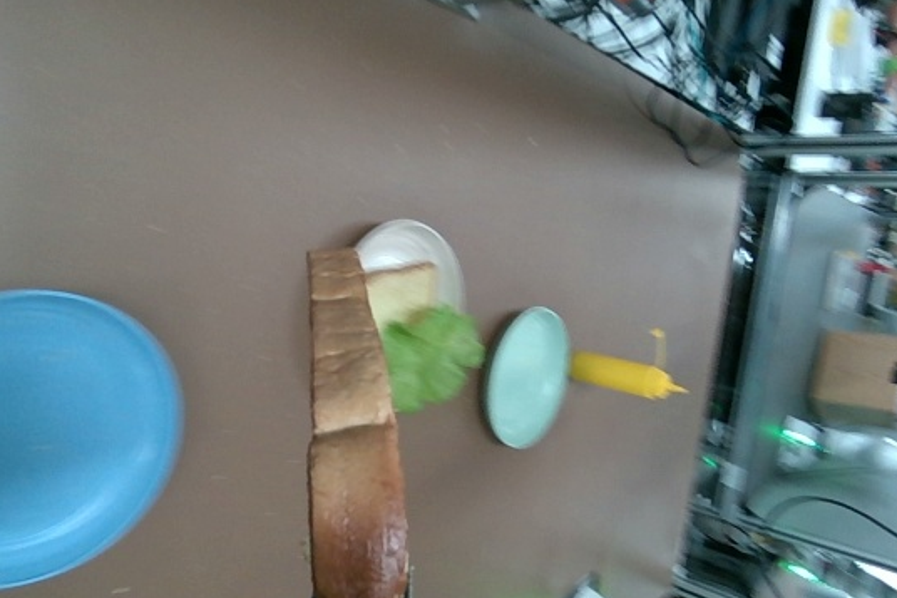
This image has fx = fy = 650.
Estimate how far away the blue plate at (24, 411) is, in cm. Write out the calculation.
True size: about 19.8 cm
Edges: (22, 290), (22, 583)
Size in the image = 583 - 290 = 293 px
Distance from the camera = focal length * true size / size in the image = 650 * 19.8 / 293 = 43.9 cm
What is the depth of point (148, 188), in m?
0.474
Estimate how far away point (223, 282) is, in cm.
53.7
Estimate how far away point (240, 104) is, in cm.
51.8
